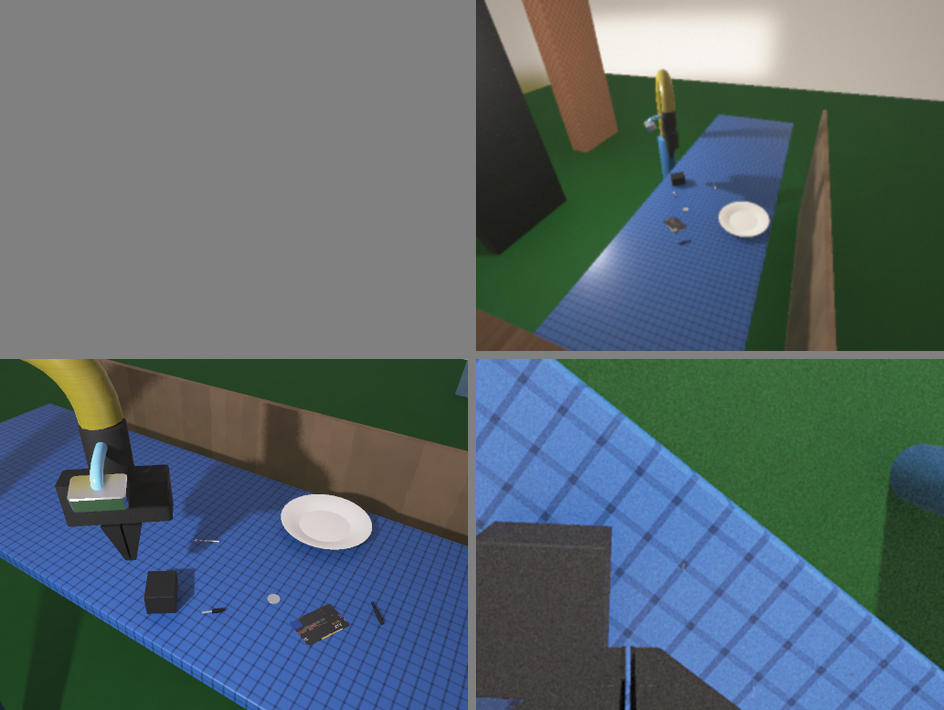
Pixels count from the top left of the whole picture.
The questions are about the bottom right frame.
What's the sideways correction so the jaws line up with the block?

3.4 cm left

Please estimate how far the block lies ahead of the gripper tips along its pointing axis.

7.5 cm

